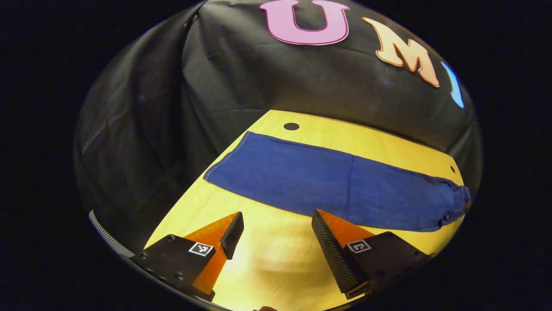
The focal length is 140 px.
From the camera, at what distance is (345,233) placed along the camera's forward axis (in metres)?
0.082

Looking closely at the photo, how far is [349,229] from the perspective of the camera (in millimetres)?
86

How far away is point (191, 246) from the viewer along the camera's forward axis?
2.24 inches

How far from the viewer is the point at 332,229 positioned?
9.2cm

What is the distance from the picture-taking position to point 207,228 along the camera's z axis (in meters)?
0.091

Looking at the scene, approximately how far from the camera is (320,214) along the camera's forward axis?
0.397ft

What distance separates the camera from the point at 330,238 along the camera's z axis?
0.079 meters

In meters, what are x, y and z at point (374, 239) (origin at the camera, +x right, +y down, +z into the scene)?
(0.066, 0.063, 0.059)

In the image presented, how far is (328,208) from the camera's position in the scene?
21.8cm

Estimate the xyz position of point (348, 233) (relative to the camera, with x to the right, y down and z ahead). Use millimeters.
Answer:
(56, 67, 82)

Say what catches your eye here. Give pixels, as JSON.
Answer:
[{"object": "wooden table", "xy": [267, 255]}]
